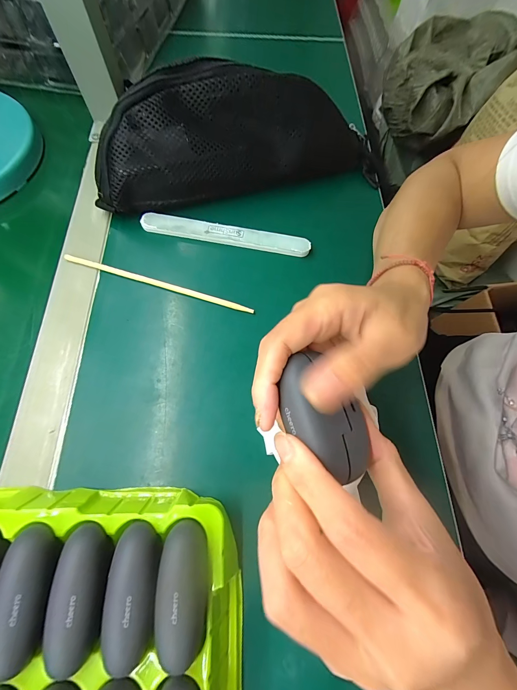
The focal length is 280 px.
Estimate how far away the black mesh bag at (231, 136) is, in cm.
28.4
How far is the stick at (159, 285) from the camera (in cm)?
27.0
